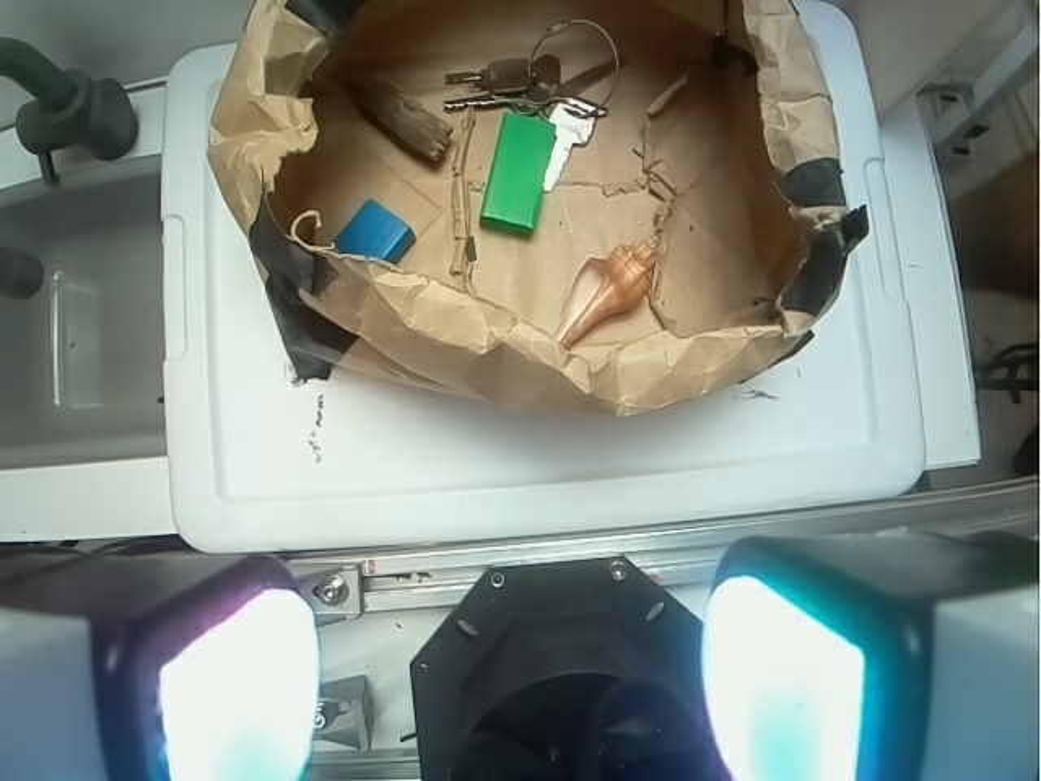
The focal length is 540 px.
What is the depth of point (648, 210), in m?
0.301
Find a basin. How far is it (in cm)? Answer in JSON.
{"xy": [82, 342], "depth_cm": 30.0}
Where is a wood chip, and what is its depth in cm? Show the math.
Location: (402, 117)
Opposite edges: (385, 134), (412, 97)
Apparent size = sqrt((412 - 385)^2 + (134 - 97)^2) = 46 px
Real size ≈ 2.5 cm
Distance from the camera = focal length * real size / apparent size = 540 * 2.5 / 46 = 29.3 cm
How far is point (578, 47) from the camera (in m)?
0.304
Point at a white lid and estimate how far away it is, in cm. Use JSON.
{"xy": [539, 454], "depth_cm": 28.7}
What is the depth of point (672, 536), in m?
0.283
